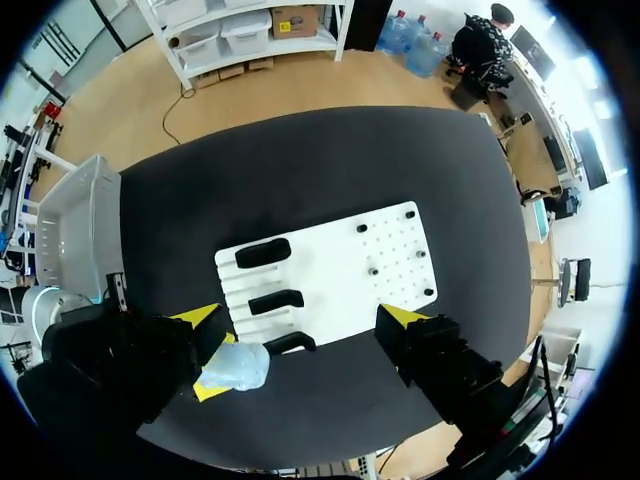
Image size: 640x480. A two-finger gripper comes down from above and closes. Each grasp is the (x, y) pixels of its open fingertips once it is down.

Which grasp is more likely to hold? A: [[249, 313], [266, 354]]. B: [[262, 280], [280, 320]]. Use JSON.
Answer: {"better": "B", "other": "finger_hits_object"}

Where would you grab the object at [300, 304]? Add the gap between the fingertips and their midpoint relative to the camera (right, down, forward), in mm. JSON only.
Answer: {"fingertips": [[272, 283], [281, 315]], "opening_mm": 42, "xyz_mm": [-38, 82, 251]}

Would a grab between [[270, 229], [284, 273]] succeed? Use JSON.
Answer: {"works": true}

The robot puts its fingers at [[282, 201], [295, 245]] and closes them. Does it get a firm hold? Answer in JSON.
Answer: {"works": false, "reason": "finger_hits_object"}

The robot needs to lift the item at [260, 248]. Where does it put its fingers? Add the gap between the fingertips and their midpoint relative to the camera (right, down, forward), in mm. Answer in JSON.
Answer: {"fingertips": [[259, 236], [269, 273]], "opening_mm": 48, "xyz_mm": [-53, 26, 258]}

